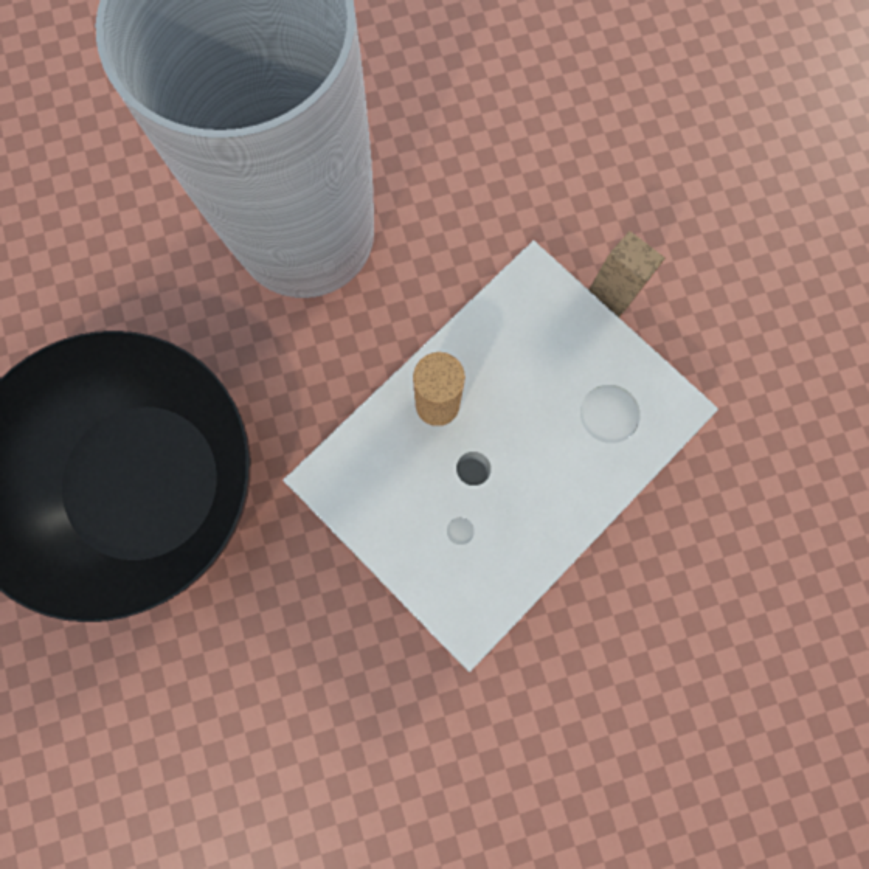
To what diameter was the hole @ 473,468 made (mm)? 17 mm
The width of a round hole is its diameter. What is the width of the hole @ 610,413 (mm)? 30 mm
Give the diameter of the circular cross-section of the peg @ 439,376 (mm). 22 mm
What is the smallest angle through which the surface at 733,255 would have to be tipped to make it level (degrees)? 0°
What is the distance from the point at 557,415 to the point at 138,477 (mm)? 223 mm
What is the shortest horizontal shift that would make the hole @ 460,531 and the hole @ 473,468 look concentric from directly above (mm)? 31 mm
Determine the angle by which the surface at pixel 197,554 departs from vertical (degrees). 41°
